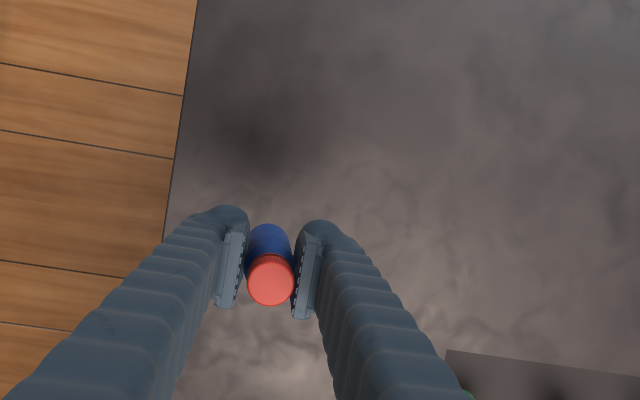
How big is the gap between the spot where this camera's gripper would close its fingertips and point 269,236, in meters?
0.01

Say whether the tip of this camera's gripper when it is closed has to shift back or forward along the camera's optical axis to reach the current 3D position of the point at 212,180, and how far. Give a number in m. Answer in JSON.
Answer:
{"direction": "forward", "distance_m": 0.123}

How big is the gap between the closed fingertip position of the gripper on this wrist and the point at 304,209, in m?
0.13

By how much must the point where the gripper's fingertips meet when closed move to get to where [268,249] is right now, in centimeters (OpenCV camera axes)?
(0.1, -0.7, -1.7)

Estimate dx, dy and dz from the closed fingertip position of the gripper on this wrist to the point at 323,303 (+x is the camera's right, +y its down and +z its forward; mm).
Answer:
(28, 13, -57)

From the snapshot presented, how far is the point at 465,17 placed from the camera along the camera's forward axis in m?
0.42

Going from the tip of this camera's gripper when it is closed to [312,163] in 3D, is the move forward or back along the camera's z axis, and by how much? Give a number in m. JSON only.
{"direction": "forward", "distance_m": 0.128}

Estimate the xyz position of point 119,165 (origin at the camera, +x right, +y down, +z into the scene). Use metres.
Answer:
(-0.405, -0.070, 1.158)

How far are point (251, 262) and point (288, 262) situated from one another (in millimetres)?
18

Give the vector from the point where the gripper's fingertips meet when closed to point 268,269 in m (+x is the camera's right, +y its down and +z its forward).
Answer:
(0.003, 0.000, -0.040)

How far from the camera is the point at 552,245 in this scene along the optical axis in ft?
1.48

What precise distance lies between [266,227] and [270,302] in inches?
2.92

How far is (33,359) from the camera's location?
1192 mm

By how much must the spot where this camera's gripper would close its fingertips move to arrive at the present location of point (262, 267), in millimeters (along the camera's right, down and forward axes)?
(0, -1, -40)

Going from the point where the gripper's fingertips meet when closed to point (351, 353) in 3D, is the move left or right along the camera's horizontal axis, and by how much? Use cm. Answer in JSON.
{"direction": "right", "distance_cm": 3.6}

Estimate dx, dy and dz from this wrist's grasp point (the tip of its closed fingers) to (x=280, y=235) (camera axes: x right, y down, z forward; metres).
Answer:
(0.005, -0.012, 0.016)

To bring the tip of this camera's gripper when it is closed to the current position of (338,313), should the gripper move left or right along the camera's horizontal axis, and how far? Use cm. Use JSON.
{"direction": "right", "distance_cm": 3.3}

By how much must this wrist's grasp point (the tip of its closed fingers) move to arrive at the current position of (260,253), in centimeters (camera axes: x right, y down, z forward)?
(-0.3, -0.5, -1.9)

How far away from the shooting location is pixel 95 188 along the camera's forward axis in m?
1.16

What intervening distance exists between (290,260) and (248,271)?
0.03m
